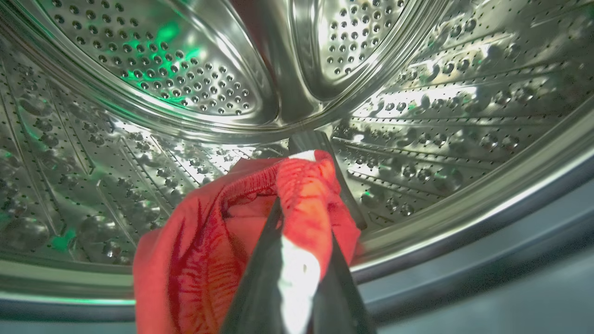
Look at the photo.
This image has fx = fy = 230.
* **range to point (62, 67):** 264 mm
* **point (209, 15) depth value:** 263 mm
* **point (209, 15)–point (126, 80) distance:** 137 mm
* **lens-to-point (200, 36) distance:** 279 mm
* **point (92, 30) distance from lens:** 250 mm
